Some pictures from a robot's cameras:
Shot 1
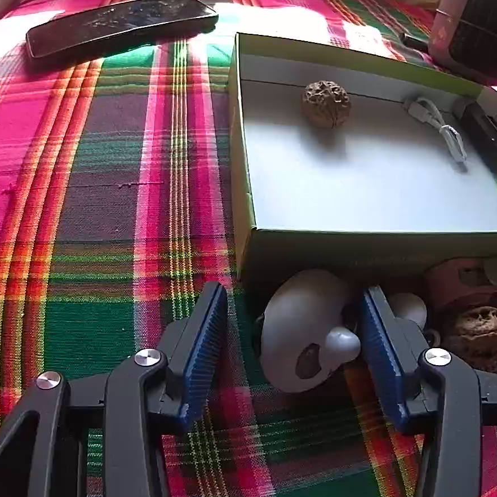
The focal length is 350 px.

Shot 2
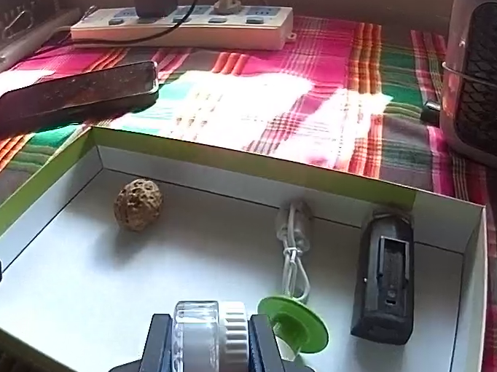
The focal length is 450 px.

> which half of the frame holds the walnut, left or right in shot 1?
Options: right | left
right
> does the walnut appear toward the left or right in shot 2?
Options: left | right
left
